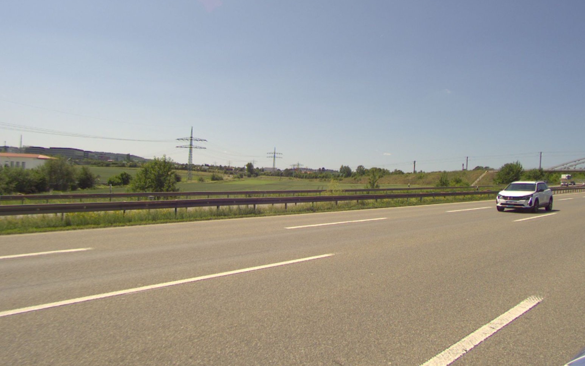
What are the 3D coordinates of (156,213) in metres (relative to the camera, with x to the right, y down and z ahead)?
(-5.20, 1.10, 14.10)

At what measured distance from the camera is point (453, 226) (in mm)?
13040

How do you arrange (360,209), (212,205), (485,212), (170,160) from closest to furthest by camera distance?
(212,205) → (485,212) → (360,209) → (170,160)

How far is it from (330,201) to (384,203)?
3774mm

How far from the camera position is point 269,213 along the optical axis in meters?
17.1

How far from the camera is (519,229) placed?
12.3 meters

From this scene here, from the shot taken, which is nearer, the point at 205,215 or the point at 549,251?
the point at 549,251

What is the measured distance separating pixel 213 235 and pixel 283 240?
2.01 meters

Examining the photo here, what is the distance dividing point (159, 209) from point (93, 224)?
319 centimetres

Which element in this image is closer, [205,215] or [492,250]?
[492,250]

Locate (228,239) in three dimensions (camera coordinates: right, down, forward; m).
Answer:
(-1.67, 1.41, 9.76)

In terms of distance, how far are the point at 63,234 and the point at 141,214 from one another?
11.9ft

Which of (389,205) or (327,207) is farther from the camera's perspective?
(389,205)

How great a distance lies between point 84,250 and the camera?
7.96 m

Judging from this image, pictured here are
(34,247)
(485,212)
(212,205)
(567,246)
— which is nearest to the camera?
(34,247)

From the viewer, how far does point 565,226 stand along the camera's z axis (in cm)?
1337

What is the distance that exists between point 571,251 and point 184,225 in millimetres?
10629

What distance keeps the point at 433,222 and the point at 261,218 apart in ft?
21.5

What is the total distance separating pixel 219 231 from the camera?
36.8ft

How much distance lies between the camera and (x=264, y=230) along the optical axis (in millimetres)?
11466

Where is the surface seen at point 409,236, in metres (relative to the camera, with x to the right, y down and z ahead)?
(3.22, 1.41, 10.56)

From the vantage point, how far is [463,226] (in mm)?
12912

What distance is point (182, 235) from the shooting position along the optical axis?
34.0ft
